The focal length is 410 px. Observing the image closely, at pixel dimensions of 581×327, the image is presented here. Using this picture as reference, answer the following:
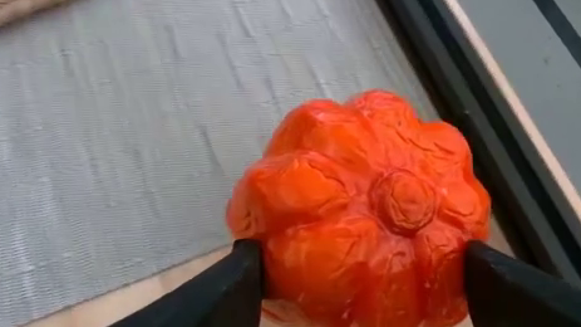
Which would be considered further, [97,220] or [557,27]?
[557,27]

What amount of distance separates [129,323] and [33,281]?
11.1cm

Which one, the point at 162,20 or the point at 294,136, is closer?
the point at 294,136

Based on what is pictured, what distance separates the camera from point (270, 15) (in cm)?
19.7

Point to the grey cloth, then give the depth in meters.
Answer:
(119, 145), 0.172 meters

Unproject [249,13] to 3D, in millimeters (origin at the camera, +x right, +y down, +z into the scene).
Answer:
(-19, -70, 198)

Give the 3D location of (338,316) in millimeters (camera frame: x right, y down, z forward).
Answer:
(12, 37, 96)

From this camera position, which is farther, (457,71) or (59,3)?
(59,3)

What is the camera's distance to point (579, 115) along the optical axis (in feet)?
3.904

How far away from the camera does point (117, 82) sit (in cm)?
18.3

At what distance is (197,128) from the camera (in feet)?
0.572

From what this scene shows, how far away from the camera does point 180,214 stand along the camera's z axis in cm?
16.0

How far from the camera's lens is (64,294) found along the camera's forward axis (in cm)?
14.9

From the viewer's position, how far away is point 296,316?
9.9 centimetres

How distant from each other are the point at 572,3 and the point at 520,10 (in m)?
0.193

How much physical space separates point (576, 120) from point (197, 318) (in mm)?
1448

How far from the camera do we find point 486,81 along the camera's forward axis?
16.5cm

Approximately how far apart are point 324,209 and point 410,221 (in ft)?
0.072
